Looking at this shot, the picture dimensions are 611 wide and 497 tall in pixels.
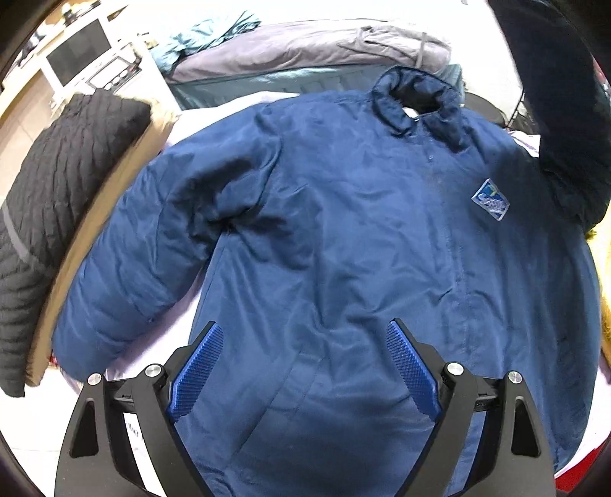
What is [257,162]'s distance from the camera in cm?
24.8

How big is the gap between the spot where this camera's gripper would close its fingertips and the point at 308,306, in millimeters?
112

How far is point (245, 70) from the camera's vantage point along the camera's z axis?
0.784 m

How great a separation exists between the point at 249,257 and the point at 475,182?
35.8 cm

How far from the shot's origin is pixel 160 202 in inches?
9.49

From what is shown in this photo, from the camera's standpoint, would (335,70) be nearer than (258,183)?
No

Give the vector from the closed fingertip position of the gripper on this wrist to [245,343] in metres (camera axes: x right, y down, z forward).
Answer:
(-0.061, 0.052, 0.092)

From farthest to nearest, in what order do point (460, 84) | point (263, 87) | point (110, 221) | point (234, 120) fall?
point (263, 87), point (460, 84), point (234, 120), point (110, 221)

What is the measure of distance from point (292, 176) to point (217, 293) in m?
0.158

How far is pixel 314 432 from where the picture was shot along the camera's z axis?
0.171m

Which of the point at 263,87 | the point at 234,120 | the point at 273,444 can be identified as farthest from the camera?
the point at 263,87

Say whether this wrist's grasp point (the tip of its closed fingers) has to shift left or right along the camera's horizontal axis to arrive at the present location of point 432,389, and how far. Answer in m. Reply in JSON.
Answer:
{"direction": "right", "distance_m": 0.043}

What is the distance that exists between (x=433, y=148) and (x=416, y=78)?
149mm

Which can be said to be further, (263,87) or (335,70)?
(263,87)

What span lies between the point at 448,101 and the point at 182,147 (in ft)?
1.412

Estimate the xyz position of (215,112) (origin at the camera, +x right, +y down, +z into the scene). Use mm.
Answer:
(-224, -360, 470)

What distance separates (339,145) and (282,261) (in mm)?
192

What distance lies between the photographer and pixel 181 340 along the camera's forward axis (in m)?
0.260

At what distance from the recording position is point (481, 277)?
0.232 meters

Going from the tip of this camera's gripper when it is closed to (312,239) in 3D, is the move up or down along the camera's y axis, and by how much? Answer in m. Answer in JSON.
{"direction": "up", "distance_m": 0.054}

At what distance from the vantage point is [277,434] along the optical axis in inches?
6.65

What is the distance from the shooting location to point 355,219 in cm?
27.6

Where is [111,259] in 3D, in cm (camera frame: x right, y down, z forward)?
(-24.1, 0.2, 21.6)

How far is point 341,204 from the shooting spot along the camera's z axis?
0.895 feet

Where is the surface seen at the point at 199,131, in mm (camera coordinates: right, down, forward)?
(-154, -182, 278)

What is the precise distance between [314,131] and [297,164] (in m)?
0.077
